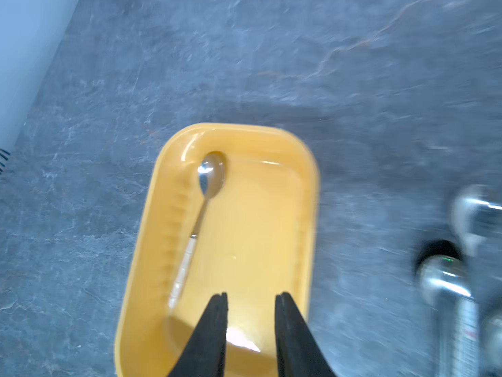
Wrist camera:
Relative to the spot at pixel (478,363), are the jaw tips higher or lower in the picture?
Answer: Higher
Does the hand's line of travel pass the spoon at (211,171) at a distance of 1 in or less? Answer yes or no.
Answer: No
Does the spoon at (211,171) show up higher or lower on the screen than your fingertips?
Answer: Higher
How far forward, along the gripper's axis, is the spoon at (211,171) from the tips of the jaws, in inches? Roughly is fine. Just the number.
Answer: 7
